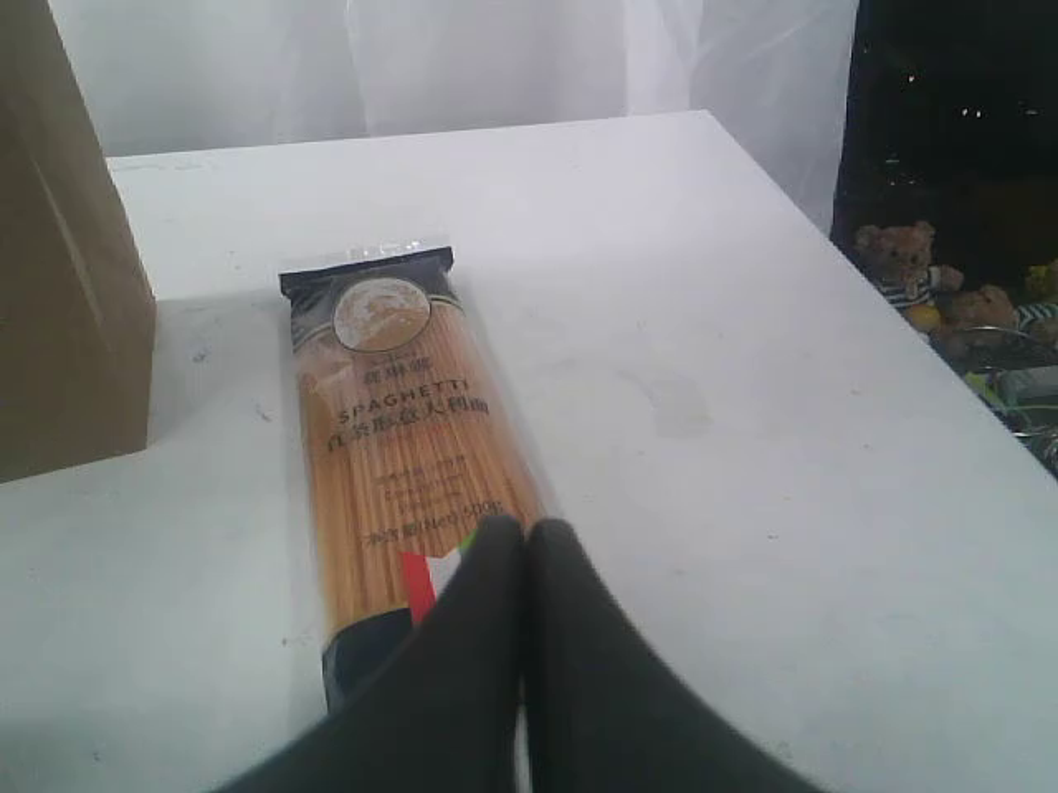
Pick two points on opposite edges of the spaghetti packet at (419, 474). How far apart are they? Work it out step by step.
Real span ~ 8.8 cm
Edges: (311, 486), (523, 463)
Span in pixels = sqrt((523 - 311)**2 + (486 - 463)**2) = 213 px
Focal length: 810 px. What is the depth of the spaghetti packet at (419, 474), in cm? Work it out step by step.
Distance = focal length * real span / span in pixels = 810 * 8.8 / 213 = 33.5 cm
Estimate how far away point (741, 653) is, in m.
0.29
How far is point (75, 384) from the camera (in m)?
0.36
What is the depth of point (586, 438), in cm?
38.0
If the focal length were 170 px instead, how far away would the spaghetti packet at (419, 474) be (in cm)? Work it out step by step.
Distance = focal length * real span / span in pixels = 170 * 8.8 / 213 = 7.0 cm
